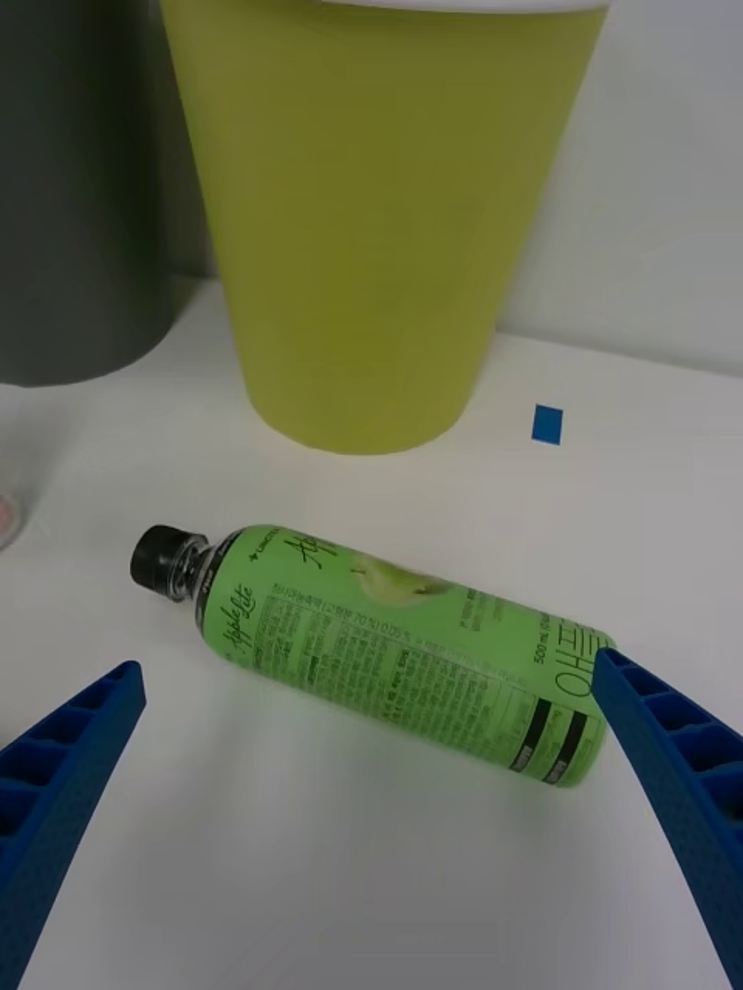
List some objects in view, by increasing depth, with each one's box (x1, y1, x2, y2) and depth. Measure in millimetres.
green plastic bottle: [132, 526, 613, 786], 220 mm
yellow-green cup: [163, 0, 605, 453], 242 mm
dark gray container: [0, 0, 172, 385], 366 mm
blue square sticker: [532, 405, 563, 446], 414 mm

